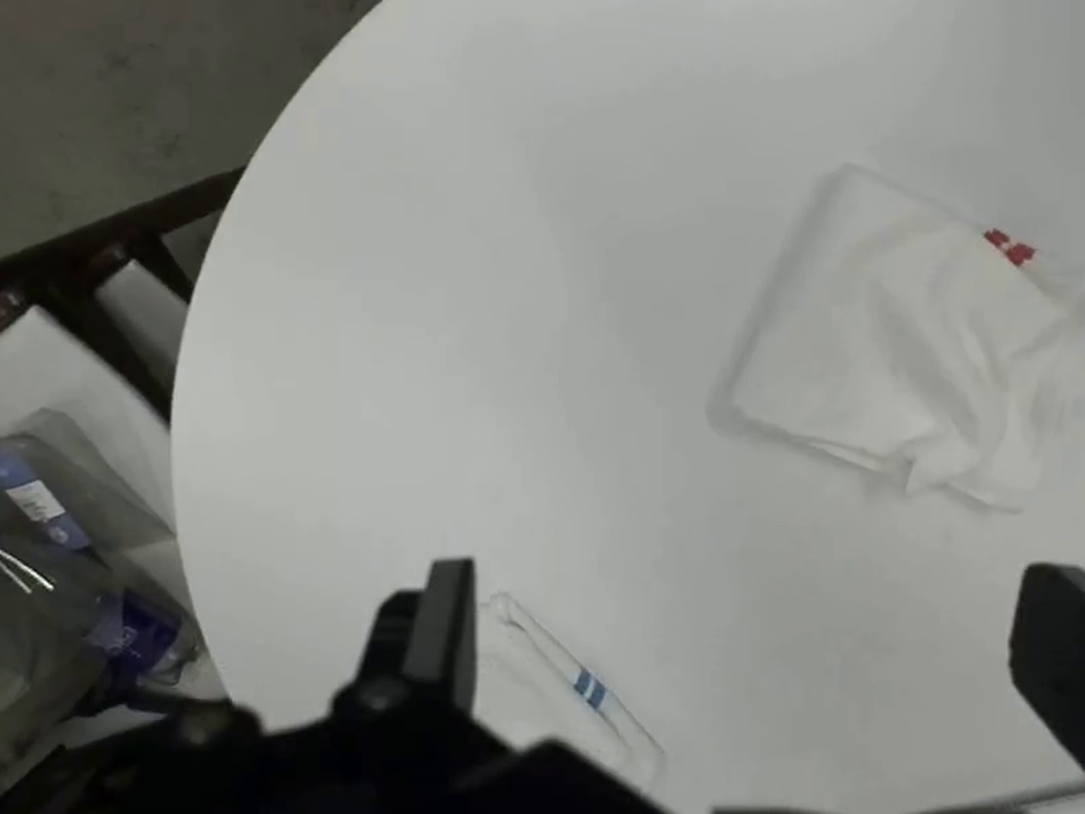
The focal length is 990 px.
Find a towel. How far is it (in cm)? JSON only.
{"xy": [915, 371], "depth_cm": 55.8}
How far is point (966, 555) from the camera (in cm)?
60.6
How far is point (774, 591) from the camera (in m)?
0.645
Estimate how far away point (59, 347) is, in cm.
87.2
